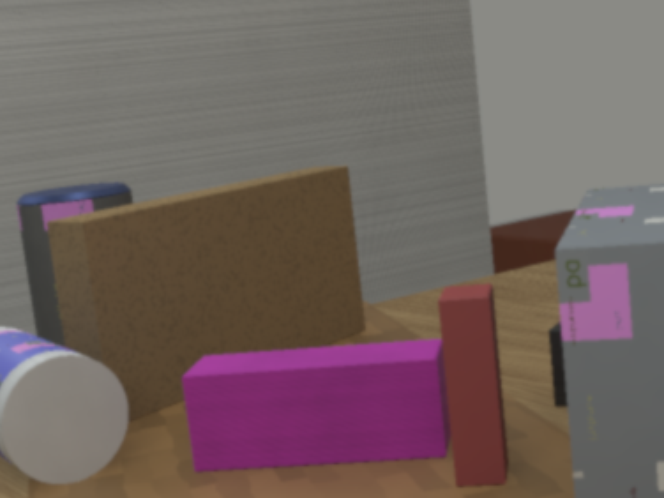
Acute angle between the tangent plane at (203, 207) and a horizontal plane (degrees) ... 89°
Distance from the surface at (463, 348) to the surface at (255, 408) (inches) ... 4.2 inches
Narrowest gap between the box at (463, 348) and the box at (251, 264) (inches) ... 8.1 inches
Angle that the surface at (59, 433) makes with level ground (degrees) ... 90°
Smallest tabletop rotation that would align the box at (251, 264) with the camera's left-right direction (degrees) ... 52°
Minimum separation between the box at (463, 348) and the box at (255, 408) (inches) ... 0.5 inches
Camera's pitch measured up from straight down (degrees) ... 82°
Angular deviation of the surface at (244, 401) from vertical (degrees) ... 0°
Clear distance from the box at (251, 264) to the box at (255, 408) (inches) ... 3.1 inches
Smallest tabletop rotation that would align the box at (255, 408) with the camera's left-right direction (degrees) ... 9°
